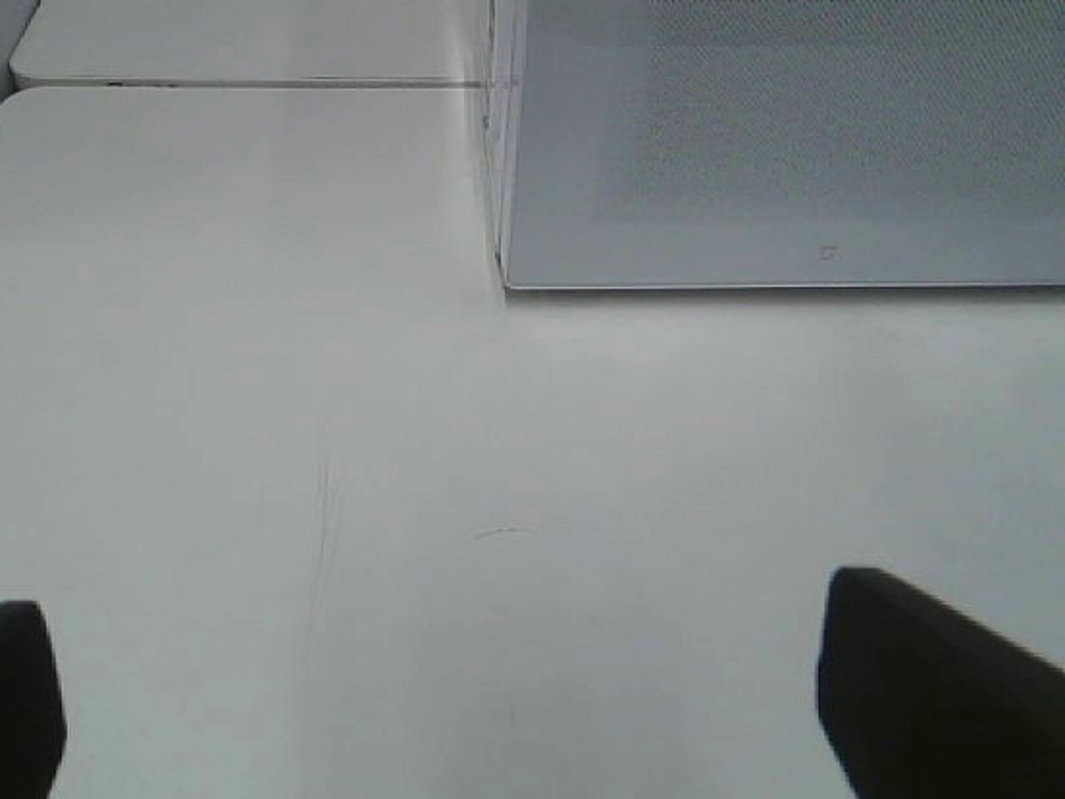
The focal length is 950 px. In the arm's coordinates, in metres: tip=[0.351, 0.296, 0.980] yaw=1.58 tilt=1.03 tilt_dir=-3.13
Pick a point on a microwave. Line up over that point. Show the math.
Microwave: pixel (777, 137)
Where the gripper would land: below the image
Offset right in the image ≈ 0.166 m
Offset up in the image ≈ 0.349 m
Image right, in the arm's axes = (cos(yaw), sin(yaw)) = (cos(1.58), sin(1.58)) = (-0.009, 1.000)
Image up, in the arm's axes = (-sin(yaw), cos(yaw)) = (-1.000, -0.009)
Move = offset right × image right + offset up × image up = 0.166 × (-0.009, 1.000) + 0.349 × (-1.000, -0.009) = (-0.350, 0.163) m
Target = tip + move = (0.351, 0.296) + (-0.350, 0.163) = (0.001, 0.459) m
Distance to move = √((-0.350)² + 0.163²) = 0.386 m
Lined up to begin with (within 0.02 m)? 0.386 ≥ 0.02, so no
